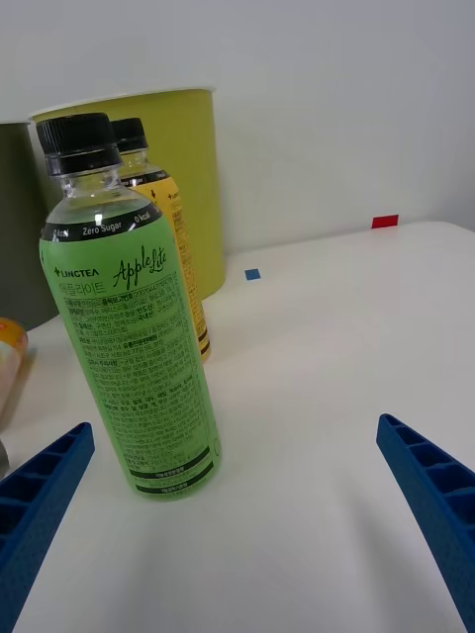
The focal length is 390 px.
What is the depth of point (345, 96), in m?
0.536
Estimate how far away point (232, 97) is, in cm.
51.4
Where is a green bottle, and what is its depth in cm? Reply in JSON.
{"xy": [114, 271], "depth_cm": 16.2}
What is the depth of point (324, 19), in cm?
48.7
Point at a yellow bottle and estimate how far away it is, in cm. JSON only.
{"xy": [131, 139], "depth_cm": 27.5}
